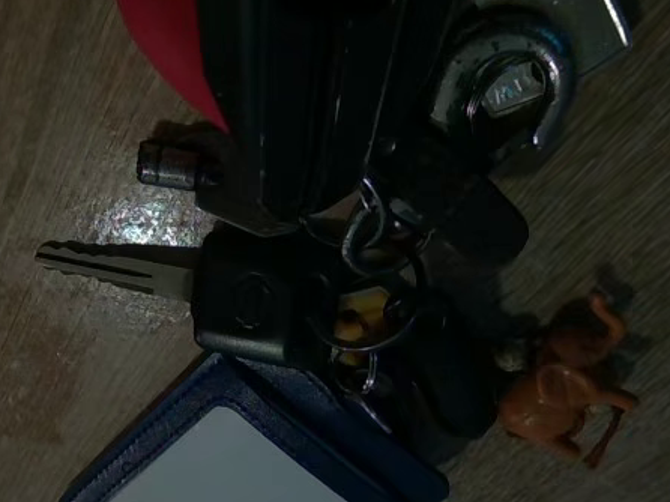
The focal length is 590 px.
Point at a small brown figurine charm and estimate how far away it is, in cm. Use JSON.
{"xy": [546, 403], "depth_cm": 12.8}
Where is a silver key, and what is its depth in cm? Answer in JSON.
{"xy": [149, 269], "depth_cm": 13.8}
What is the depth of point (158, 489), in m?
0.17
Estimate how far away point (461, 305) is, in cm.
13.7
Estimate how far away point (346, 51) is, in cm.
6.6
